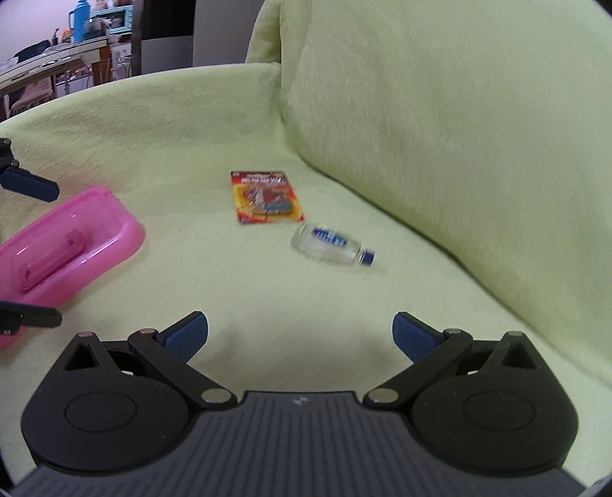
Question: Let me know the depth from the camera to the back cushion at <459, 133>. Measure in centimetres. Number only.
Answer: 24.8

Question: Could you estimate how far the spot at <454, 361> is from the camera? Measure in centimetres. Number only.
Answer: 7.2

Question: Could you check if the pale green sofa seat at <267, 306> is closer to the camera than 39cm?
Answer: Yes.

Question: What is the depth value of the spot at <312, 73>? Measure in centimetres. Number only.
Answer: 37.9

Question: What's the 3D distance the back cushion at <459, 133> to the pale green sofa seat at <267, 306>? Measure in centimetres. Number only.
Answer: 25.7

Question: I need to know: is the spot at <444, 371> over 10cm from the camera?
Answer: No.

